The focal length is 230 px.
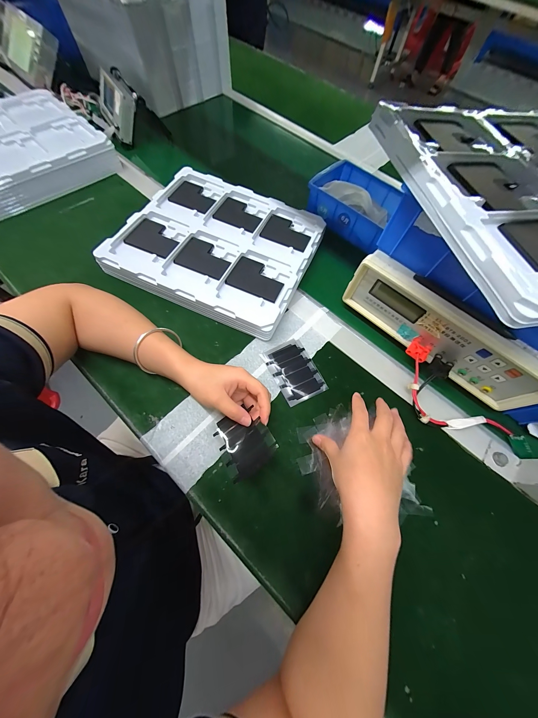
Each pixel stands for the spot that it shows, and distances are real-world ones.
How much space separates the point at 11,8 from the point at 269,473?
1182mm

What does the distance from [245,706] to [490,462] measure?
38.5cm

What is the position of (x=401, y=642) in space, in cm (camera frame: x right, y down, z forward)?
(14.0, 29.9, 24.4)

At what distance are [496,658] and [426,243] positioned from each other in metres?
0.464

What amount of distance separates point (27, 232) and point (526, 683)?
92.8cm

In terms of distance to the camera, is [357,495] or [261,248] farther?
[261,248]

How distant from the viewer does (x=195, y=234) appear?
0.416 metres

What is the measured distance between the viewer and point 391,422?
0.912ft

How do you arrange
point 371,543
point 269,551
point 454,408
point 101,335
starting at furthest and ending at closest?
point 454,408, point 101,335, point 269,551, point 371,543

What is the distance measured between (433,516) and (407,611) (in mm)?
103

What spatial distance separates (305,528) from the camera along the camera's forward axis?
0.276m

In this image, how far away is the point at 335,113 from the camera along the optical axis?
102.2 cm

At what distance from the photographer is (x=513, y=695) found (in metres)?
0.229

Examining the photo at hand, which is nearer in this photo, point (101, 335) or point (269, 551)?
point (269, 551)

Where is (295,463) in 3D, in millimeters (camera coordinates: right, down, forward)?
(36, 139, 306)

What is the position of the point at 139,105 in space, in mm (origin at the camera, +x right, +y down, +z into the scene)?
(-293, -572, 521)

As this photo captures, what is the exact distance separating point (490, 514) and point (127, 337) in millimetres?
521

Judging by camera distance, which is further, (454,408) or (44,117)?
(44,117)

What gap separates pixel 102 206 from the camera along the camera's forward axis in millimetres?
474

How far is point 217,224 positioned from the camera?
43.6 centimetres

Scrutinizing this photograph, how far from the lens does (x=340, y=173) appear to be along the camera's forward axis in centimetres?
49.2

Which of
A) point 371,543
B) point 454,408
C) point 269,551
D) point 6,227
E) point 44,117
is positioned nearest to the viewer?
point 371,543

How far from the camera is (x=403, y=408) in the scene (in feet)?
1.131
